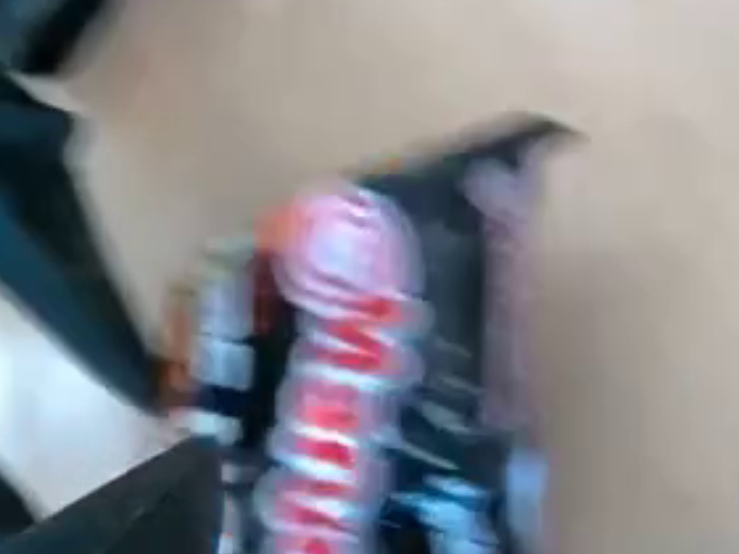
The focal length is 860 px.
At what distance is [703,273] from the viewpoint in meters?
0.149

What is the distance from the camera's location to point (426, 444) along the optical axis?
0.444 ft

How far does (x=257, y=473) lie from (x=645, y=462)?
67mm

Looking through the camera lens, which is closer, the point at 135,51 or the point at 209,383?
the point at 209,383

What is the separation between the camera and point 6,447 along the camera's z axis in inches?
11.17

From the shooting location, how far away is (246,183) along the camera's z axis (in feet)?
0.785

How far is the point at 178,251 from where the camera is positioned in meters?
0.251

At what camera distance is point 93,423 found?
0.838 ft

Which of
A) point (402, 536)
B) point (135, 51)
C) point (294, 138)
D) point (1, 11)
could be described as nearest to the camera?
point (402, 536)

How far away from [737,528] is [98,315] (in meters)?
0.132

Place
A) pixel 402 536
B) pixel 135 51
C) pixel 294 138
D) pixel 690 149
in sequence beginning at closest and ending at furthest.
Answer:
pixel 402 536 → pixel 690 149 → pixel 294 138 → pixel 135 51

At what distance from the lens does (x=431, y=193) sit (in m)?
0.145

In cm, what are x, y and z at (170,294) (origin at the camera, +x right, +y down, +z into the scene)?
(-5.7, 0.5, 24.8)

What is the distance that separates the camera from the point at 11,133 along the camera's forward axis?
192mm

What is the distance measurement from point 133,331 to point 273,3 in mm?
114

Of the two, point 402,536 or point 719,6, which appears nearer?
point 402,536

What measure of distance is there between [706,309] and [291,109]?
0.129 metres

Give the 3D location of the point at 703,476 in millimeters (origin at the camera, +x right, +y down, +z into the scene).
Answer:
(55, 33, 139)

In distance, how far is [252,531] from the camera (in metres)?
0.143

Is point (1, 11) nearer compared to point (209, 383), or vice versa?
point (209, 383)

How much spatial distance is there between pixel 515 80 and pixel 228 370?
8.9 cm

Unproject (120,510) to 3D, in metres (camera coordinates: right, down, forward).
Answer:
(-0.024, 0.022, 0.081)

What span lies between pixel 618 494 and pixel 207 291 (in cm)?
8.2
